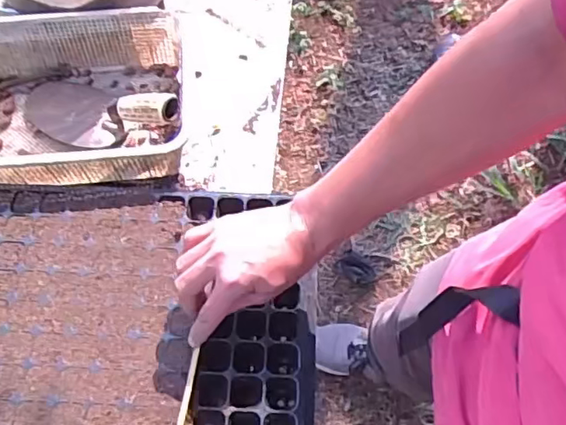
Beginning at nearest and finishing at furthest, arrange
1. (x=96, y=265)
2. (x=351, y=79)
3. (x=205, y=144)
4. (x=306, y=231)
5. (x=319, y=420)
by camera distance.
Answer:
(x=306, y=231) < (x=96, y=265) < (x=205, y=144) < (x=319, y=420) < (x=351, y=79)

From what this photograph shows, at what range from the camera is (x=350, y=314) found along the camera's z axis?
1.31 m

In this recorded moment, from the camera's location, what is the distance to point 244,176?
68.2cm

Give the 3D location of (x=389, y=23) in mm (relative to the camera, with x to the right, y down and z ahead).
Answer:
(309, -544, 1668)

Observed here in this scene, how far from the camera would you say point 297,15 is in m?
1.61

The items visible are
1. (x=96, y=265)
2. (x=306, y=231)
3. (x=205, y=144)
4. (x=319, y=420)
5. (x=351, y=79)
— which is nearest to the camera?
(x=306, y=231)

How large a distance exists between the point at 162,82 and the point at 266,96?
13.3 cm

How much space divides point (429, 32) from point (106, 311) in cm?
140.1

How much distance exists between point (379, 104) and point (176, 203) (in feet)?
3.38

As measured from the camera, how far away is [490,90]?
1.244 feet

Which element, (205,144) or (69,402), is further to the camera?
(205,144)

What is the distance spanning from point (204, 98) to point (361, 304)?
73.9cm

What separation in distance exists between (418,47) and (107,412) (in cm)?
140.6

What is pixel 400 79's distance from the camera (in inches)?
62.42

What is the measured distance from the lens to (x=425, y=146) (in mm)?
419

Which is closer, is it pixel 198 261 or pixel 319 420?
pixel 198 261

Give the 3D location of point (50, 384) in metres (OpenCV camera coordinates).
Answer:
(-0.208, 0.154, 0.518)

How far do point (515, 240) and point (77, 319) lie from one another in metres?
0.40

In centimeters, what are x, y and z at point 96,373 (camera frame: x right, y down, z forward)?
(-17.0, 14.6, 52.5)

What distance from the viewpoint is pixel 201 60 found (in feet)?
2.47

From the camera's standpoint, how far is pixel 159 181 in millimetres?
670

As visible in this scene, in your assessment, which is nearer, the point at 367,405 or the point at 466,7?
the point at 367,405

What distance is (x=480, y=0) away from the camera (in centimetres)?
173.9
